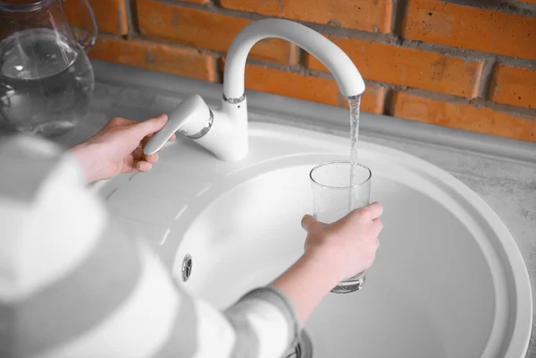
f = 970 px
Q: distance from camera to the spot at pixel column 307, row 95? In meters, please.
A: It's about 1.423 meters away.
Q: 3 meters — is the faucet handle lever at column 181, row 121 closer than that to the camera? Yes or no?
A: yes
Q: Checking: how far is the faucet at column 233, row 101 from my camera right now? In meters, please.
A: 1.269 meters.
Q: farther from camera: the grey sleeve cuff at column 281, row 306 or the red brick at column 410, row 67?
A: The farther one is the red brick.
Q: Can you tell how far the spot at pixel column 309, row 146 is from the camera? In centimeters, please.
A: About 135.1 centimeters.
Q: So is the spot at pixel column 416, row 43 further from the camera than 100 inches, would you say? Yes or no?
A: no
